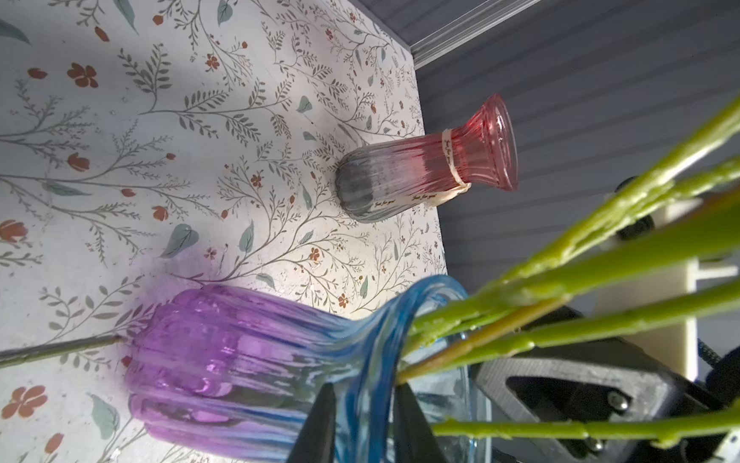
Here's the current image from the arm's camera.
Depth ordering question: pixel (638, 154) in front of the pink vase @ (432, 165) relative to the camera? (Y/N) N
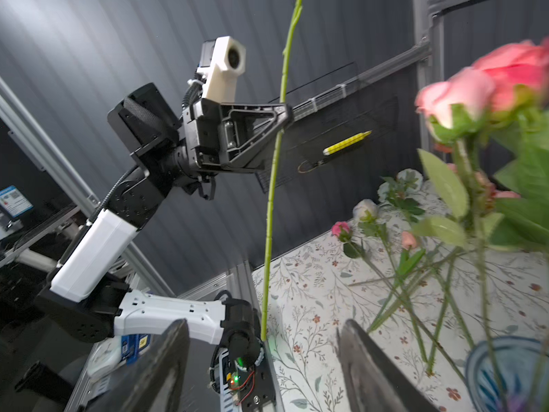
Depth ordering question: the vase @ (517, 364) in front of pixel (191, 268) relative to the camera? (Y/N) Y
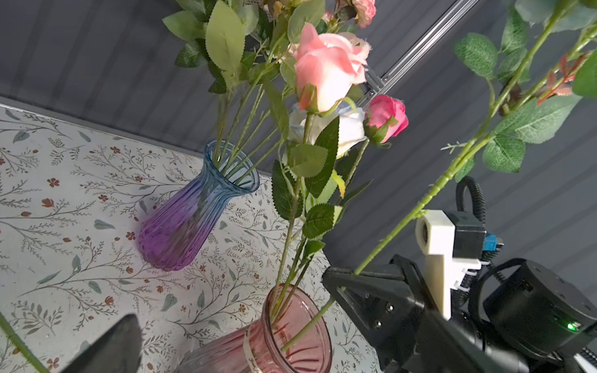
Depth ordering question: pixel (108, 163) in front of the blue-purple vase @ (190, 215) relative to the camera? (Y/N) N
